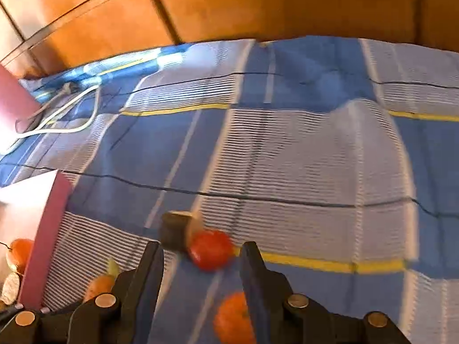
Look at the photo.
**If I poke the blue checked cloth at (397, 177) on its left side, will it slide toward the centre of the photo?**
No

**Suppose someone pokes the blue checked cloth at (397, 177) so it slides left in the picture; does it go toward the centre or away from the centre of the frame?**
Toward the centre

